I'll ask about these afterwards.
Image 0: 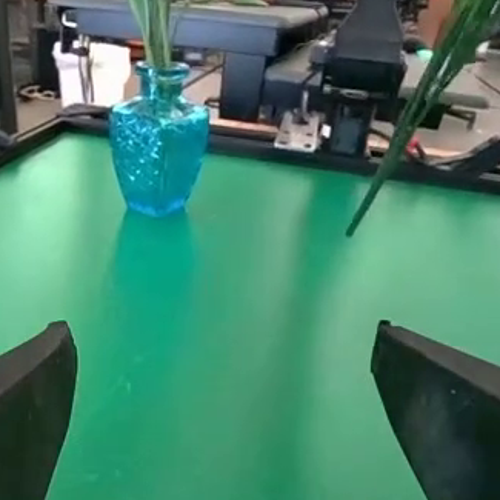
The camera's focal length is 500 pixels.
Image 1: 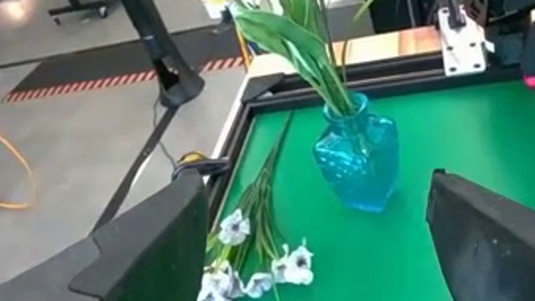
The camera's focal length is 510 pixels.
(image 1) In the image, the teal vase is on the right.
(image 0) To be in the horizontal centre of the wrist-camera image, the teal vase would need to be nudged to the right.
